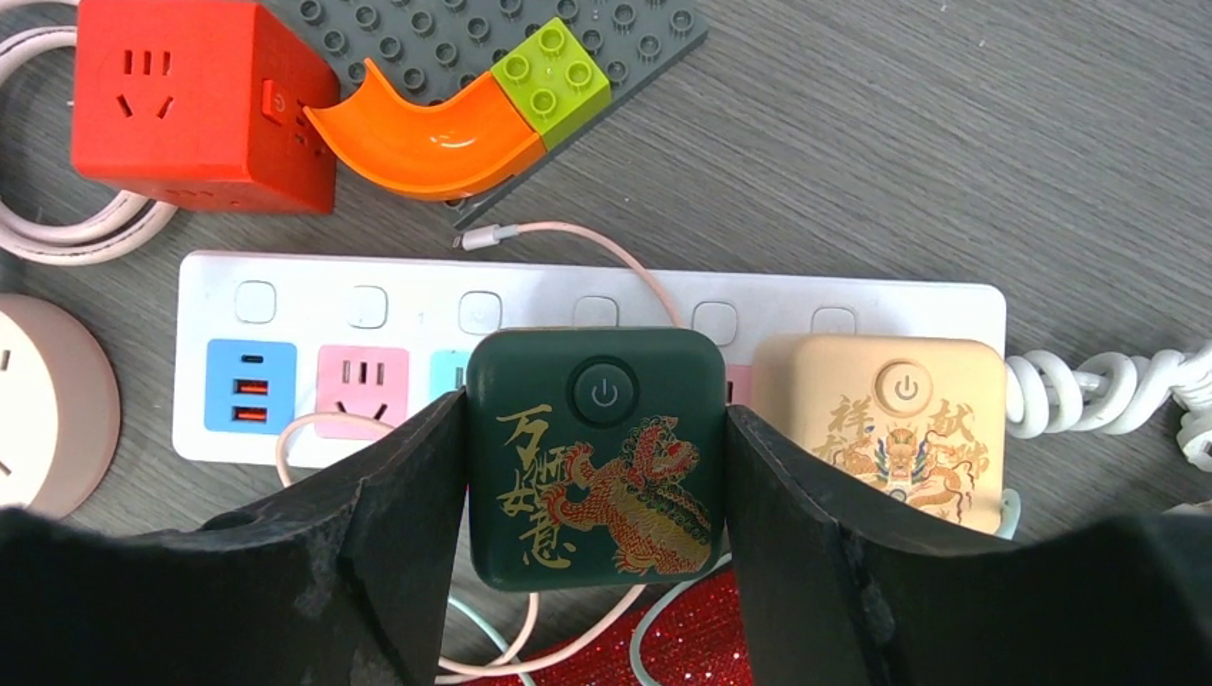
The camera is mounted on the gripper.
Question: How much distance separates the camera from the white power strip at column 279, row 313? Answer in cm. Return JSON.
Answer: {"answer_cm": 22.4}

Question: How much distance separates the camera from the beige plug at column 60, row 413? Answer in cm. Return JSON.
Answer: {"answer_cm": 23.1}

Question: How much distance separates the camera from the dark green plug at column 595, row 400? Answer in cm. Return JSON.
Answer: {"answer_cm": 13.0}

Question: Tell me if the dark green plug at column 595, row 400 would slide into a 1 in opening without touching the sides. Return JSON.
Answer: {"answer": false}

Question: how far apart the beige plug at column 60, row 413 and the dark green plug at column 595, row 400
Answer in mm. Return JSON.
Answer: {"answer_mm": 228}

